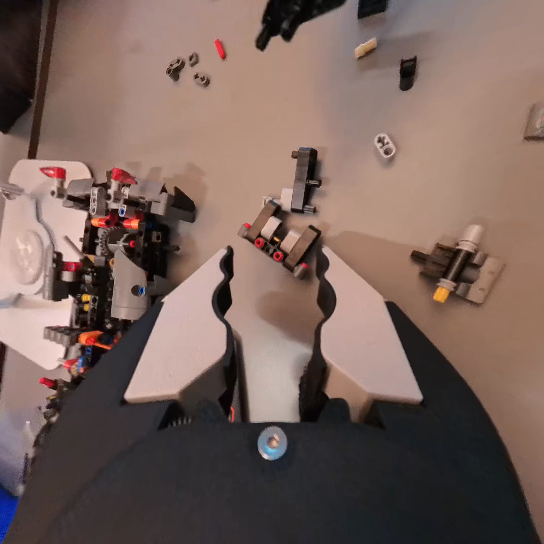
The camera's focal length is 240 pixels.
the point at (226, 150) camera depth:
8 inches
the point at (490, 316) z distance from camera:
5 inches
farther of the point at (426, 174) and the point at (121, 173):
The point at (121, 173)
the point at (26, 270) depth value:
11 inches
the point at (452, 50) camera range:
5 inches
the point at (538, 224) observed depth:
5 inches
